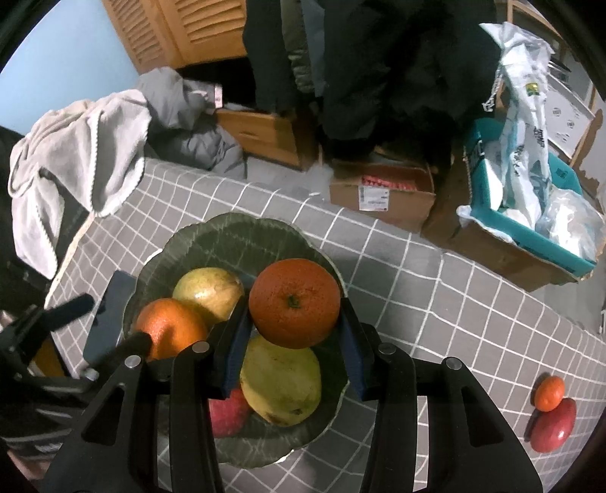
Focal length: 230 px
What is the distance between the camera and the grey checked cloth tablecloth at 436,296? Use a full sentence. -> The camera sees the grey checked cloth tablecloth at 436,296 at a depth of 184 millimetres.
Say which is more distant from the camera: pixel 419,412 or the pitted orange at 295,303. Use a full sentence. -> Out of pixel 419,412 and the pitted orange at 295,303, the one further from the camera is pixel 419,412.
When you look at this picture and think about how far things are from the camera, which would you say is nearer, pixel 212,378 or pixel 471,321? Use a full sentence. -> Comparing pixel 212,378 with pixel 471,321, the nearer to the camera is pixel 212,378.
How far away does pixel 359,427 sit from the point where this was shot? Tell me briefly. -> The photo places pixel 359,427 at a depth of 148 millimetres.
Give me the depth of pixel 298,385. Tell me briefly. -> The range from the camera to pixel 298,385 is 135 millimetres.
